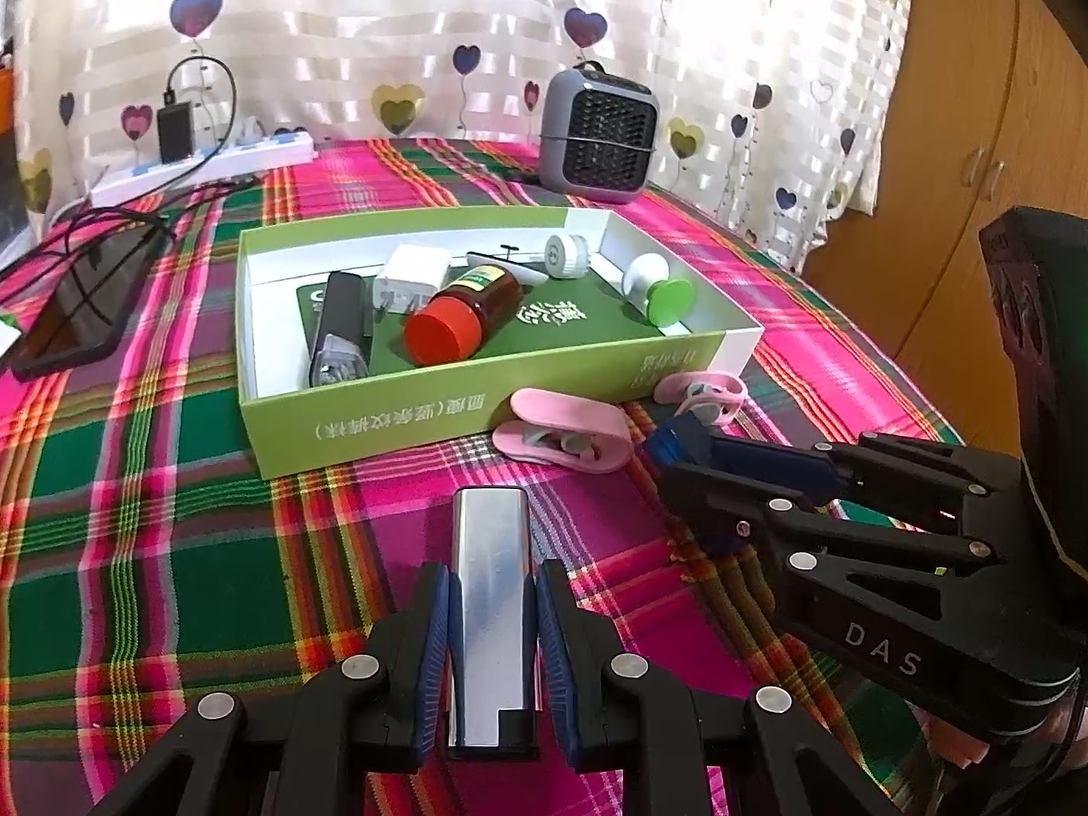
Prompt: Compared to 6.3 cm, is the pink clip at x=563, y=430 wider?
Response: No

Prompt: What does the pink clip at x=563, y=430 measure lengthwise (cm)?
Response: 4.6 cm

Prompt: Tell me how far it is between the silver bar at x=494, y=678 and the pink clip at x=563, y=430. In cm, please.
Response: 9.6 cm

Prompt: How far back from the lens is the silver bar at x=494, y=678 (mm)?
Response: 101 mm

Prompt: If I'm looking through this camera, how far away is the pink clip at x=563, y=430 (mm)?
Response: 172 mm

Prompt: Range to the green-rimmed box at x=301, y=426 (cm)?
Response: 13.9 cm

